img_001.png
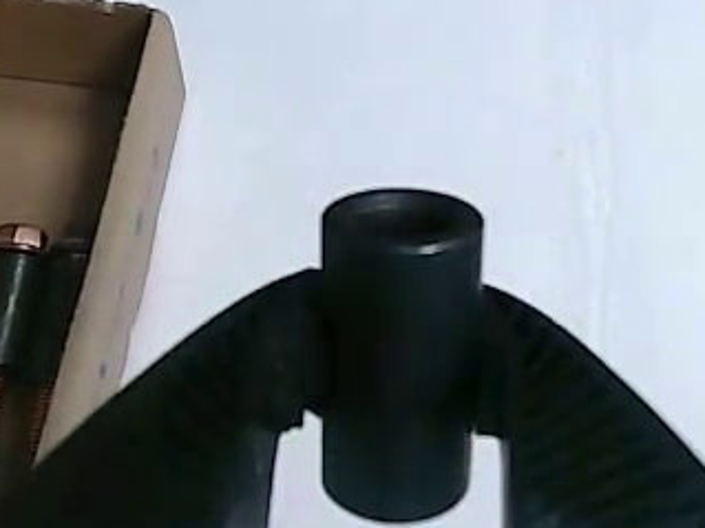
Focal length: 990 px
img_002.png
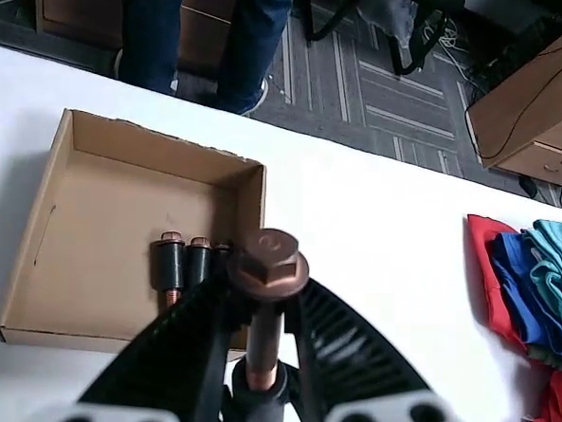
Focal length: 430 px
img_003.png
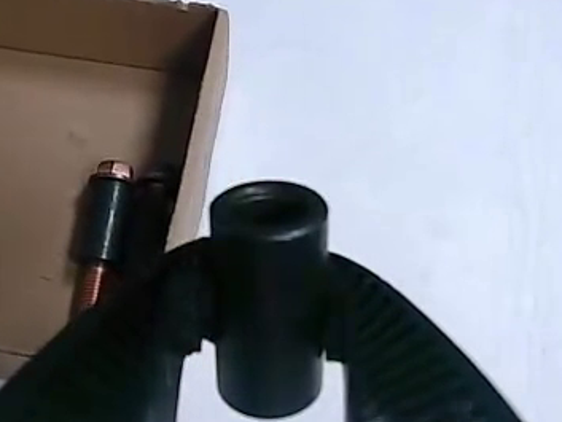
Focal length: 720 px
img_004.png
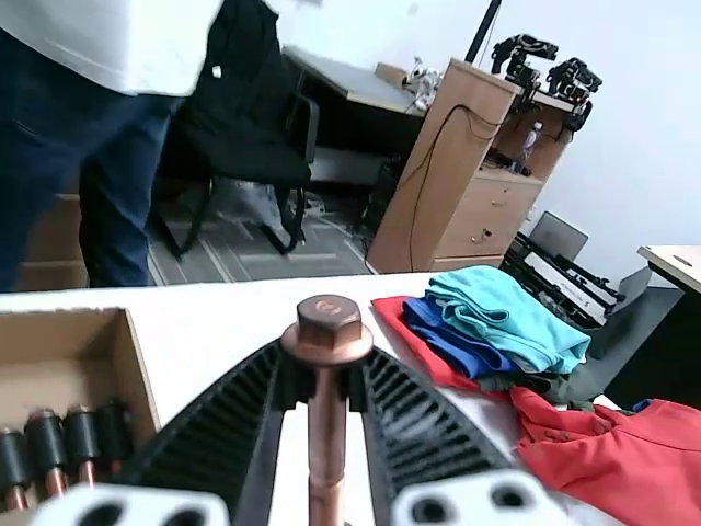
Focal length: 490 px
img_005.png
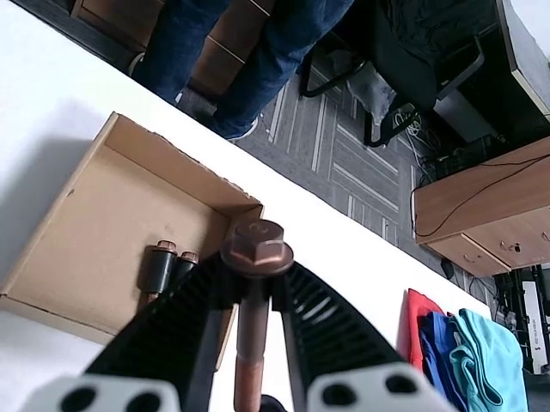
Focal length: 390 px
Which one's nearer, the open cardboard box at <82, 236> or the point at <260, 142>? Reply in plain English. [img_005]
Closer: the open cardboard box at <82, 236>

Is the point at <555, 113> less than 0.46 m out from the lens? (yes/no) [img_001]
Yes

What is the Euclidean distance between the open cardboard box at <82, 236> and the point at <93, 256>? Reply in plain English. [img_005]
The distance is about 0.019 m.

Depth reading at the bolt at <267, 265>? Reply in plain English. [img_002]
About 0.114 m.

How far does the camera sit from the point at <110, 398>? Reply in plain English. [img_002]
It's 0.080 m away.

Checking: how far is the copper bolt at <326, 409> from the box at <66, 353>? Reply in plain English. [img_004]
Close to 0.341 m.

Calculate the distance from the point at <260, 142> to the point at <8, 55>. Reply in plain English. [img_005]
My estimate is 1.308 m.

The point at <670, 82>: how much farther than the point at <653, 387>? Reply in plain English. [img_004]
Depth difference is 0.857 m.

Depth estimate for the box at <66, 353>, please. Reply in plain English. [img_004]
0.388 m from the camera.

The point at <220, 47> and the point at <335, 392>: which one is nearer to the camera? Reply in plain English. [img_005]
That would be the point at <335, 392>.

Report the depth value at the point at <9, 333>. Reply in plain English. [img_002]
Roughly 0.253 m from the viewpoint.

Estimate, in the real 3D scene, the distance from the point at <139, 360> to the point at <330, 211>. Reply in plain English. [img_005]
Around 0.461 m.

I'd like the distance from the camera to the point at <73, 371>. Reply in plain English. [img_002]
Approximately 0.291 m.

